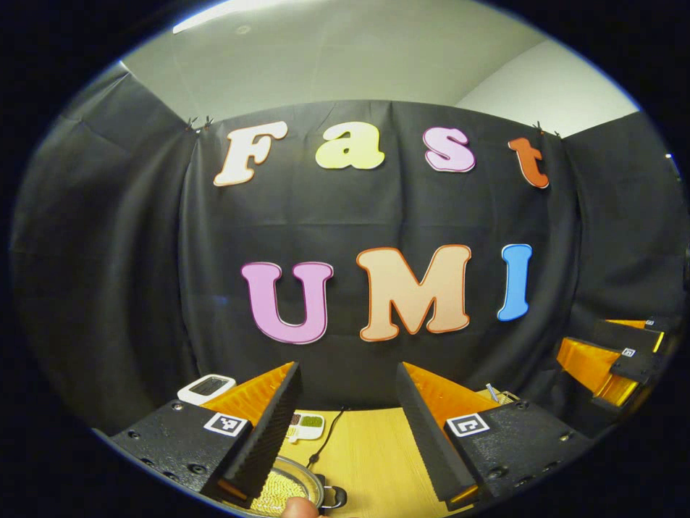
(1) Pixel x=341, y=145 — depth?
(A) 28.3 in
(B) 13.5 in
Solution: A
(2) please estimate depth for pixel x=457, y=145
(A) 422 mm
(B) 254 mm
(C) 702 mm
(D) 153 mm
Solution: C
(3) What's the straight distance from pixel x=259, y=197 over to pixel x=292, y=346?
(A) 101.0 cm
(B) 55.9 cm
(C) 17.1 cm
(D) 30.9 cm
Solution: B
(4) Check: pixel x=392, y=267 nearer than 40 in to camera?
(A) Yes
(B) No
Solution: A
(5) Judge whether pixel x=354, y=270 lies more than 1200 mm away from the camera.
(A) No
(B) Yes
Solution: A
